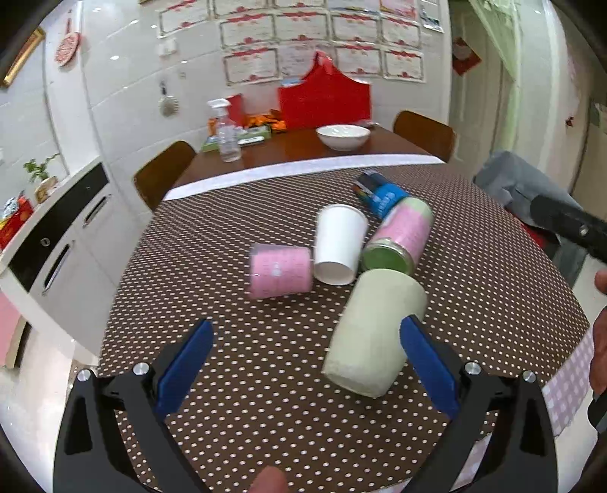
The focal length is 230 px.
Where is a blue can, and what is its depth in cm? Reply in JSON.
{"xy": [376, 192], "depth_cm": 36.3}
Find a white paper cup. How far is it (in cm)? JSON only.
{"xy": [342, 225], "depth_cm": 29.2}
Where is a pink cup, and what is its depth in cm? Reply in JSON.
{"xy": [281, 271], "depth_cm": 26.0}
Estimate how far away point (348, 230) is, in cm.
28.9
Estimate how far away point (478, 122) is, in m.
1.452
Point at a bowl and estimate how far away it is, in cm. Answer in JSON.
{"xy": [340, 137], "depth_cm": 62.6}
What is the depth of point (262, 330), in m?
0.261
